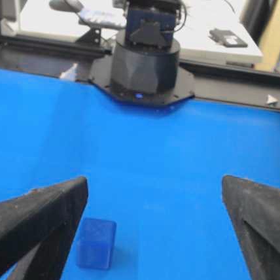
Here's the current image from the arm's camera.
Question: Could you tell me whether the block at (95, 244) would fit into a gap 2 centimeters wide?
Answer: No.

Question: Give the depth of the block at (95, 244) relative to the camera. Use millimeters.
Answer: 439 millimeters.

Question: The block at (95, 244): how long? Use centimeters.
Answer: 6 centimeters.

